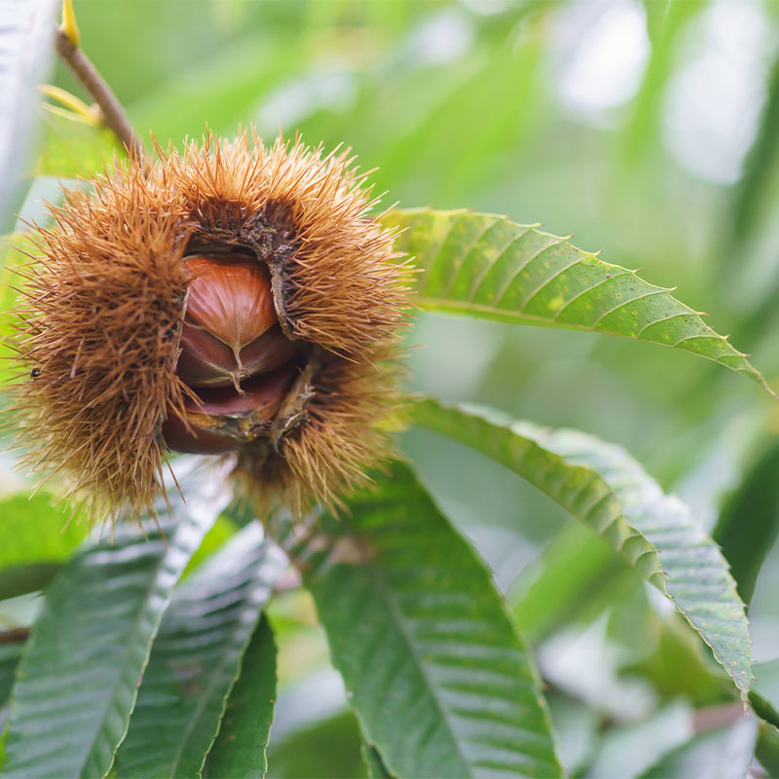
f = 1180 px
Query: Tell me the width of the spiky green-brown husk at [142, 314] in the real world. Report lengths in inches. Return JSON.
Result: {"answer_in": 3.2}
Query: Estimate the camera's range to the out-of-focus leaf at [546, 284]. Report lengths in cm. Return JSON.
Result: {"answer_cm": 24.9}
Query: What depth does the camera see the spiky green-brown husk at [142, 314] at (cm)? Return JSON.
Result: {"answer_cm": 22.9}
